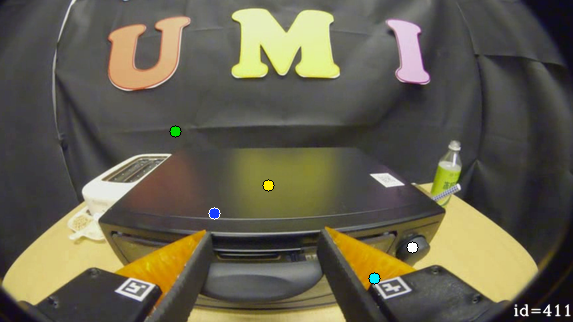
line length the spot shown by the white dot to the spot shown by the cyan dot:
4 inches
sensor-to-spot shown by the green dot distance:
23 inches
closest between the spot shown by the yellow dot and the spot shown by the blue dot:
The spot shown by the blue dot
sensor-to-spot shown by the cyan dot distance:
3 inches
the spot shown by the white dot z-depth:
6 inches
